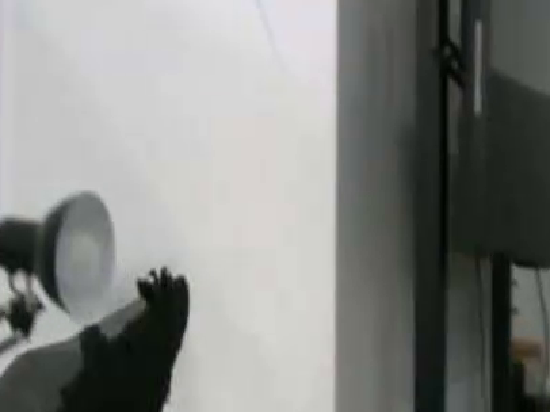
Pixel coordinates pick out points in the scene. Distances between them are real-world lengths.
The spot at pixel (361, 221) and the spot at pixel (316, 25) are 21.3cm apart.
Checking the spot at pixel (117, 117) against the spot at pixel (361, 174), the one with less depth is the spot at pixel (361, 174).
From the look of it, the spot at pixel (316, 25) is 94.0cm from the camera.
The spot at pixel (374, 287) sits 97.9cm from the camera.
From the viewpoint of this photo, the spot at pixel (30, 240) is 93.8cm away.
